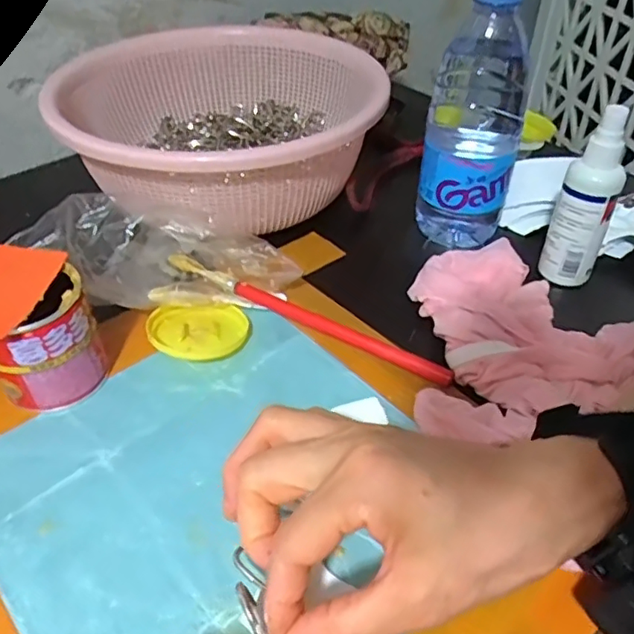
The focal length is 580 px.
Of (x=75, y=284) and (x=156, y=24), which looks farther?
(x=156, y=24)

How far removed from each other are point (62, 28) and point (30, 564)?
48.3 cm

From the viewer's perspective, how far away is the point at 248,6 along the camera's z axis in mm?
658

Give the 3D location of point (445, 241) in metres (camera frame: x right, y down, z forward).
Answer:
(0.108, -0.063, 0.486)

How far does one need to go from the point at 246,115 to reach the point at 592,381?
44.3 centimetres

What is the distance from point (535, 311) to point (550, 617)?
193mm

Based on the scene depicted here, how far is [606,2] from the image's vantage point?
756 millimetres

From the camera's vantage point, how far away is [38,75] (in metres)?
0.55

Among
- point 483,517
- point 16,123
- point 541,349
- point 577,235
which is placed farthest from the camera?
point 16,123

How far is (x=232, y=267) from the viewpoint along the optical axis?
0.44 metres

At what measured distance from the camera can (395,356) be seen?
38.3 centimetres

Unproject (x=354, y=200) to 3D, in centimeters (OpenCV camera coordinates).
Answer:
(3.3, -10.2, 50.9)

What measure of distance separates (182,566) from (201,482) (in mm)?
47

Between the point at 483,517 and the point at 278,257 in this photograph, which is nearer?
the point at 483,517

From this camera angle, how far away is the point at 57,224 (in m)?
0.39

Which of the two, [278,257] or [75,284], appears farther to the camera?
[278,257]

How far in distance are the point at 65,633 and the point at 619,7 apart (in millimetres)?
875

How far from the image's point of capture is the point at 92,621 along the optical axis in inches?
10.62

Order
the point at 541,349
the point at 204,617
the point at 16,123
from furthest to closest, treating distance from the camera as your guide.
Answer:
the point at 16,123 → the point at 541,349 → the point at 204,617

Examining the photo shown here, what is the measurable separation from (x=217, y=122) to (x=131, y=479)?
15.47 inches

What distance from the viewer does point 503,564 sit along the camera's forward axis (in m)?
0.21

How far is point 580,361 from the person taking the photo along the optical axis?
1.207 feet

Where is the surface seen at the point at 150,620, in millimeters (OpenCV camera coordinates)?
(-77, 141, 270)
